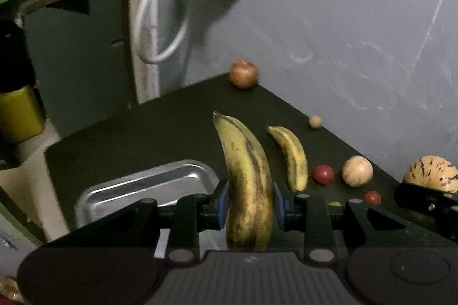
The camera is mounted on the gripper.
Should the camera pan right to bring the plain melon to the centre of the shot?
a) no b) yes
b
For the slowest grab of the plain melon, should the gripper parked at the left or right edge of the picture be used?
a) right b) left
b
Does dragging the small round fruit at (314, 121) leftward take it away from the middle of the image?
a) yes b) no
b
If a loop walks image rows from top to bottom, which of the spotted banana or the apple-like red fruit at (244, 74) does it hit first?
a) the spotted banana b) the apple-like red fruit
b
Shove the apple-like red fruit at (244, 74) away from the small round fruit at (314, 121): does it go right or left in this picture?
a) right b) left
b
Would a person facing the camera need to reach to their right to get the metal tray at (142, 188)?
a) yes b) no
a
